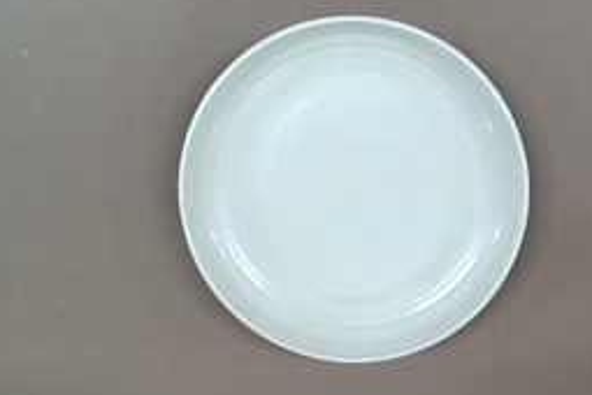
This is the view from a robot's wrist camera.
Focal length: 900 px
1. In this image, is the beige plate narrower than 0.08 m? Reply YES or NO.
NO
